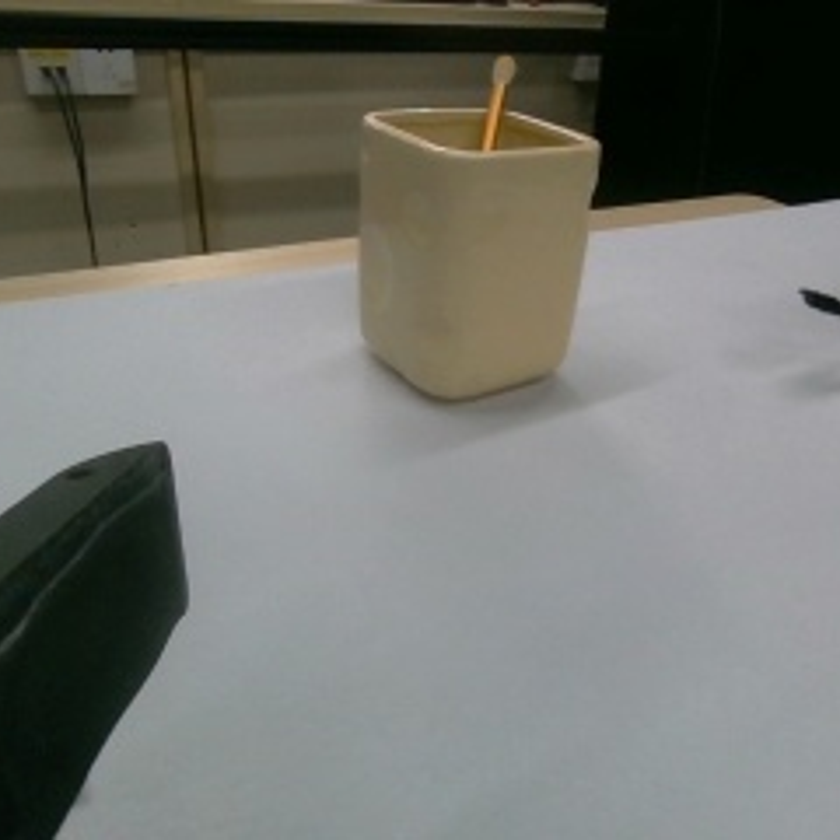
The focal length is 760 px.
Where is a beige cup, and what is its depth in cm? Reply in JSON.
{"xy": [474, 215], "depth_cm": 28.8}
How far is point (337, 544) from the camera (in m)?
0.26
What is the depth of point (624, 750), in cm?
19.7
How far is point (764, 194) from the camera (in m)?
1.39
